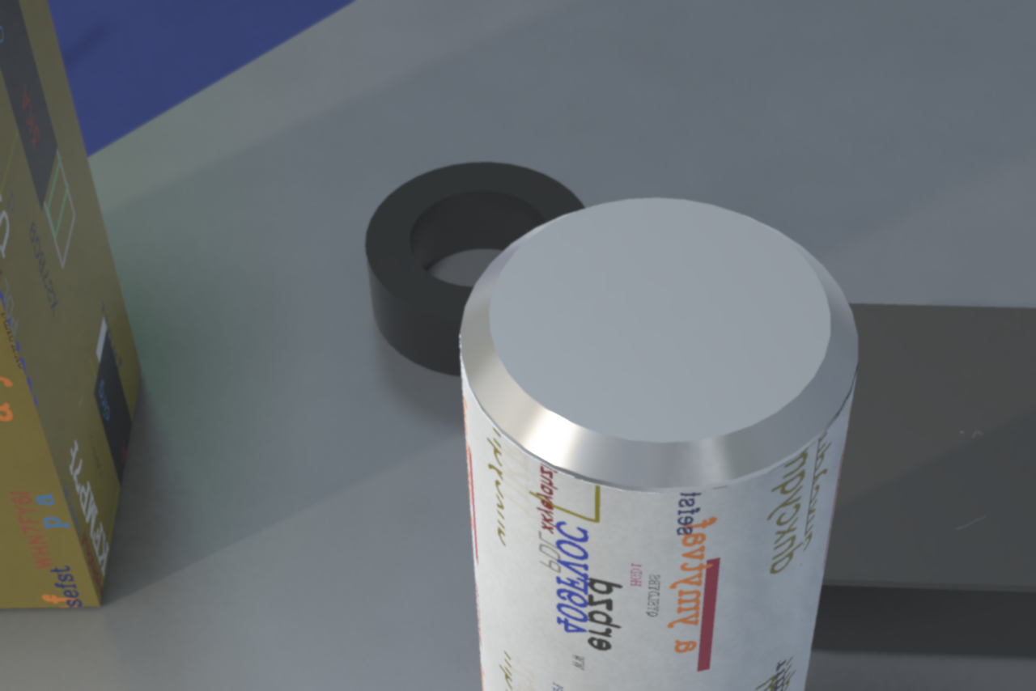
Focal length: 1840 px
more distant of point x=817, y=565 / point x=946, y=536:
point x=946, y=536
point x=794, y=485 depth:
0.236 m
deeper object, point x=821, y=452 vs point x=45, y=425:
point x=45, y=425
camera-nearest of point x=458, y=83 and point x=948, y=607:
point x=948, y=607
